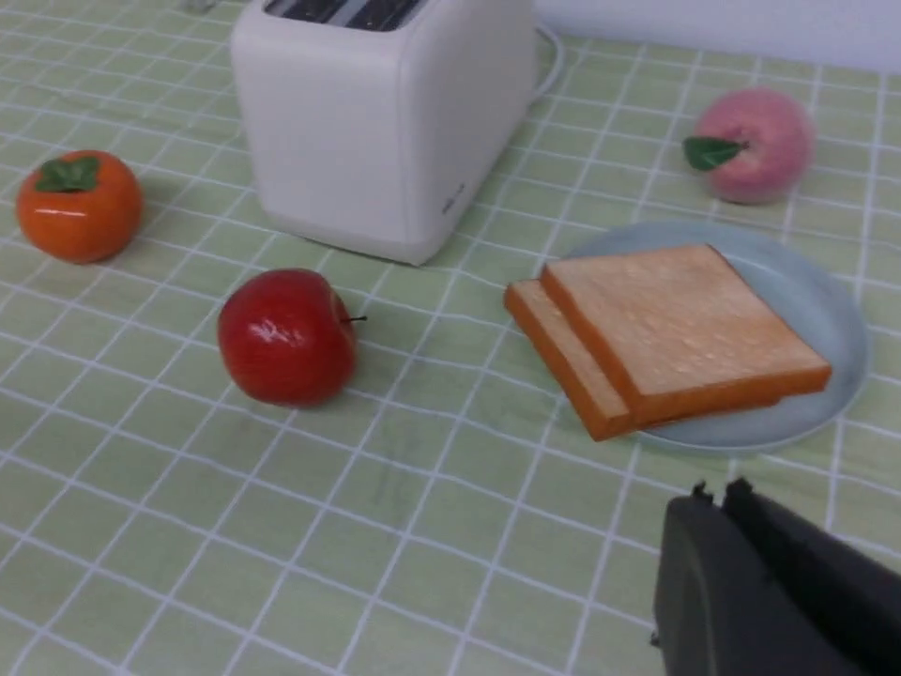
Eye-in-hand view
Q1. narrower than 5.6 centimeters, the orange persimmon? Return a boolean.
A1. False

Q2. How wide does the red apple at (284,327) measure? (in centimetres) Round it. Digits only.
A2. 8

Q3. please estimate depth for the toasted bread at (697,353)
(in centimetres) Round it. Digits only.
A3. 45

